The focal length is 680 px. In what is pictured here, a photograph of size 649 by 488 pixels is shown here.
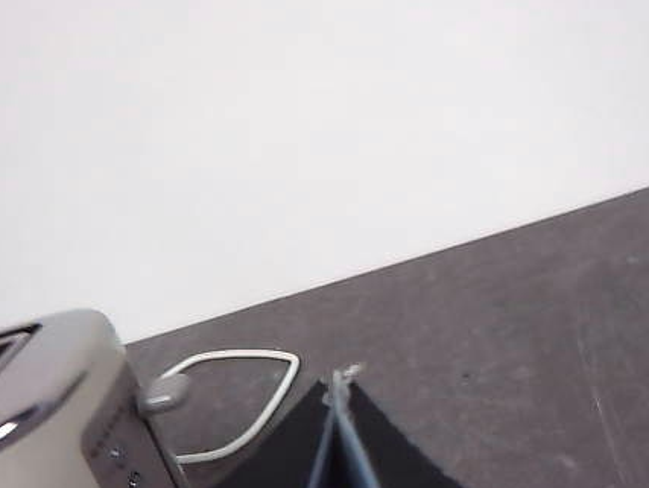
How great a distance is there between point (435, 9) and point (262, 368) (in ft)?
1.351

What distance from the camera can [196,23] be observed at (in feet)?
2.388

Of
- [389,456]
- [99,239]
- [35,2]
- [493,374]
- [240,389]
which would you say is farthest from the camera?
[99,239]

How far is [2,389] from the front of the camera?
0.346 metres

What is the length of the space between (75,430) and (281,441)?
0.267 m

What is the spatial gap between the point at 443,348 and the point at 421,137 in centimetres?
26.8

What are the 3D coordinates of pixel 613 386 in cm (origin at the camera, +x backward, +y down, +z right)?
(-48.5, 10.3, 20.7)

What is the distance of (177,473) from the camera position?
0.421 m

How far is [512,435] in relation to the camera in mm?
471

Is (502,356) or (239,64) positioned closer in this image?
(502,356)

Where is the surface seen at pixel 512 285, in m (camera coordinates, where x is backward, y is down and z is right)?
(-0.686, 0.042, 0.191)

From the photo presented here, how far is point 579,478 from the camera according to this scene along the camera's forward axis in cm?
41.4

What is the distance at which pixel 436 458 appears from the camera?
474 mm

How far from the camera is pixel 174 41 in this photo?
0.735 meters

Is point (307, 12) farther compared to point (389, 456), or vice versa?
point (307, 12)

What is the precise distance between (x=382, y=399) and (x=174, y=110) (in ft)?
1.313

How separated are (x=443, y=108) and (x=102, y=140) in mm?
380

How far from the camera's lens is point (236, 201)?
0.800 meters

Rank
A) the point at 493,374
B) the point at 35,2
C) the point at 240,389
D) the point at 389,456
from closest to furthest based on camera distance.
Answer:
1. the point at 389,456
2. the point at 493,374
3. the point at 240,389
4. the point at 35,2

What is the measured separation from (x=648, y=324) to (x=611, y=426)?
0.131m

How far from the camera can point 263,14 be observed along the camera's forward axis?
72.5cm

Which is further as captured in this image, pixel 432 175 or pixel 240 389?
pixel 432 175

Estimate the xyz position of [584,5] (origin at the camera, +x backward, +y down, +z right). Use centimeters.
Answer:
(-71.8, -24.9, 27.2)
